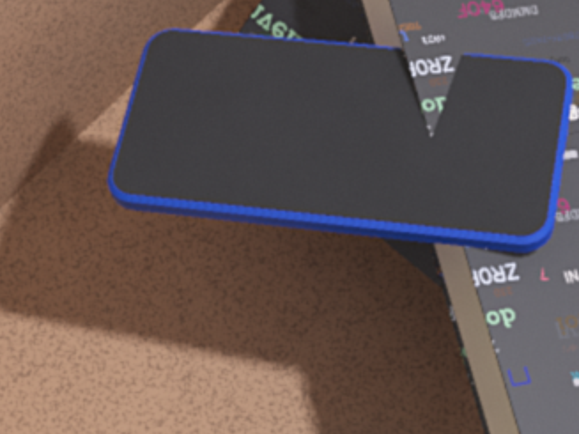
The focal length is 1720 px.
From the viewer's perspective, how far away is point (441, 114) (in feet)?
1.84

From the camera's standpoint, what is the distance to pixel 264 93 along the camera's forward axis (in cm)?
57.3

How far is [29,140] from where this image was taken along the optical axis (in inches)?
26.53

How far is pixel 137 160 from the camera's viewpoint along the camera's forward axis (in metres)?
0.56

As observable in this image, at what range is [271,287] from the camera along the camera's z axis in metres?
0.69

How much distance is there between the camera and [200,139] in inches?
22.31

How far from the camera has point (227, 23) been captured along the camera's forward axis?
73.8 cm

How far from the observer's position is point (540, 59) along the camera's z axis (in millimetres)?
576
